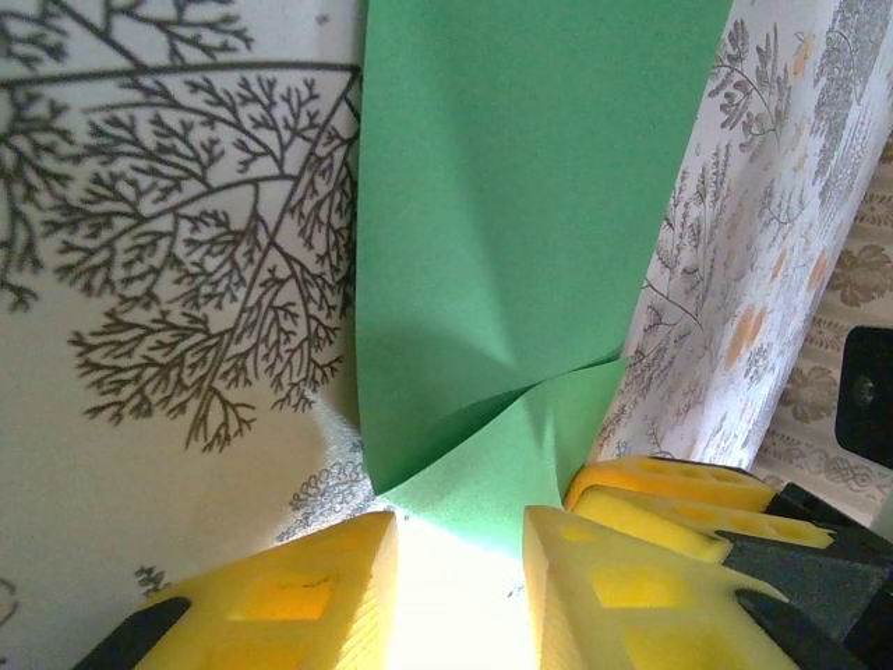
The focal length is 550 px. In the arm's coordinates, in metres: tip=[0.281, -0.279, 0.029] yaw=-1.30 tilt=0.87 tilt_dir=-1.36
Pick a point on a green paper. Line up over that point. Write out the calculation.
Green paper: at (528, 124)
Going straight down, the gripper lands at: (408, 500)
Gap right in the picture ~ 0.030 m
Gap up in the picture ~ 0.062 m
Picture right, in the arm's axes = (cos(yaw), sin(yaw)) = (cos(-1.30), sin(-1.30)) = (0.267, -0.964)
Picture up, in the arm's axes = (-sin(yaw), cos(yaw)) = (0.964, 0.267)
Move = gap right * picture right + gap up * picture up = 0.030 * (0.267, -0.964) + 0.062 * (0.964, 0.267) = (0.068, -0.012) m
Target = tip + move = (0.281, -0.279) + (0.068, -0.012) = (0.349, -0.291) m
Length of the move = sqrt(0.068**2 + (-0.012)**2) = 0.069 m
Already lined up (within 0.02 m)? 0.069 >= 0.02, so no
